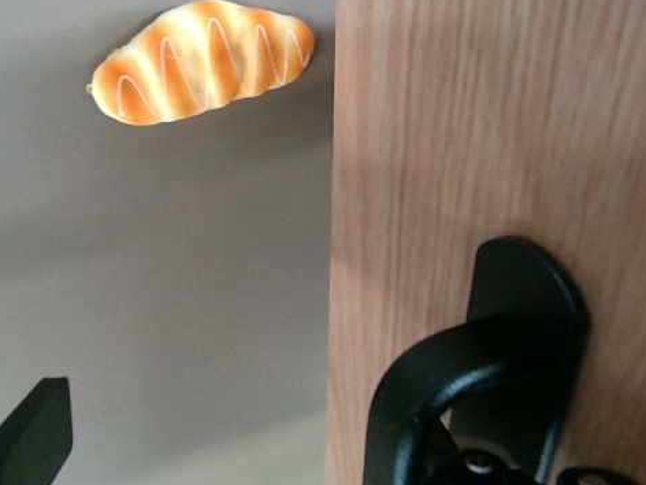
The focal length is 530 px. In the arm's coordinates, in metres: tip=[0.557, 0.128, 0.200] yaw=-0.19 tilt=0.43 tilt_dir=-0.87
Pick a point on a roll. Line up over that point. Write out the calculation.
Roll: at (201, 62)
Going straight down, the gripper lands at: (134, 143)
Offset right in the picture ≈ 0.039 m
Offset up in the picture ≈ 0.056 m
Picture right, in the arm's axes = (cos(yaw), sin(yaw)) = (cos(-0.19), sin(-0.19)) = (0.982, -0.189)
Picture up, in the arm's axes = (-sin(yaw), cos(yaw)) = (0.189, 0.982)
Move = offset right * picture right + offset up * picture up = 0.039 * (0.982, -0.189) + 0.056 * (0.189, 0.982) = (0.049, 0.048) m
New position = tip + move = (0.557, 0.128) + (0.049, 0.048) = (0.606, 0.176) m
Distance to move = sqrt(0.049^2 + 0.048^2) = 0.069 m
Lined up before the move (within 0.02 m)? 0.069 >= 0.02, so no
